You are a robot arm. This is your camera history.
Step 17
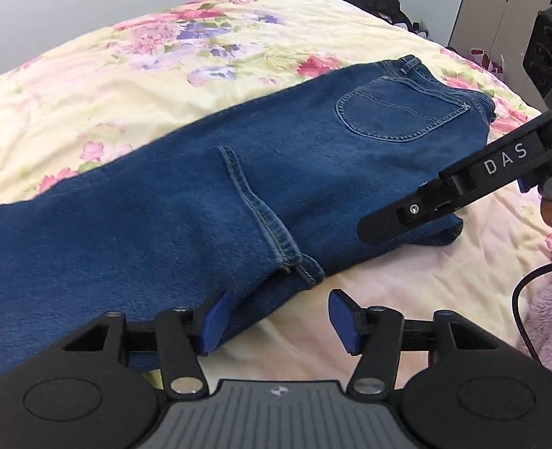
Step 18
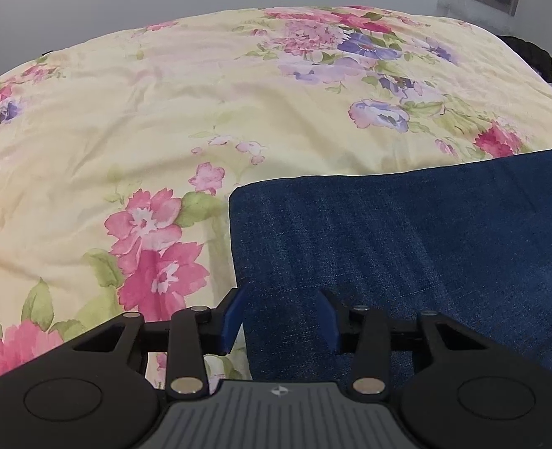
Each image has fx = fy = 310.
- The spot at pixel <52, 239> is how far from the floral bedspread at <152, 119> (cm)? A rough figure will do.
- Close to 18 centimeters.
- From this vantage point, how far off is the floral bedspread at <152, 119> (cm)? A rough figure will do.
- Approximately 32 centimeters.
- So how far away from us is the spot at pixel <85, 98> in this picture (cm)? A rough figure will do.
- 37 centimeters or so.
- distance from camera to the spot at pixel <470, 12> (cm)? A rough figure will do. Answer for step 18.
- Looks like 154 centimeters.
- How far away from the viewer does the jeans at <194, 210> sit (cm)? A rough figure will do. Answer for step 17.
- That's 26 centimeters.
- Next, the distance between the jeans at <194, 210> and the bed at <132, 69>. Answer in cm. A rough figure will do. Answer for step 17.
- Around 34 centimeters, point to point.
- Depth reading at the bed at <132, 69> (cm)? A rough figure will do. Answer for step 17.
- Approximately 43 centimeters.
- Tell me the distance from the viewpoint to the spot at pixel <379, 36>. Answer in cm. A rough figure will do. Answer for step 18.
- 50 centimeters or so.
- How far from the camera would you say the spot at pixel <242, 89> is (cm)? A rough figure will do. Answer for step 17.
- I'd say 39 centimeters.
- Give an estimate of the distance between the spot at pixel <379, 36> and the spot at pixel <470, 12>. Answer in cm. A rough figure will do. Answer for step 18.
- Straight line: 201 centimeters.
